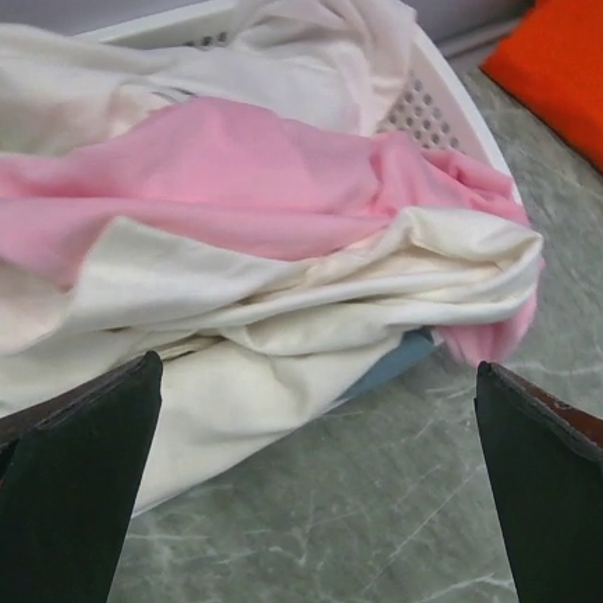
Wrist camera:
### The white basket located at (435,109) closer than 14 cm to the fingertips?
no

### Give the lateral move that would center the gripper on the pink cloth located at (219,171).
For the pink cloth located at (219,171): 4.5 cm left.

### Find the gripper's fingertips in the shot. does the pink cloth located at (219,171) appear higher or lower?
The pink cloth located at (219,171) is higher in the shot.

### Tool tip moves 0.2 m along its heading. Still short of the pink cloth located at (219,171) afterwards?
no

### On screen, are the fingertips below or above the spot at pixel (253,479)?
The fingertips appear above the spot at pixel (253,479) in the frame.

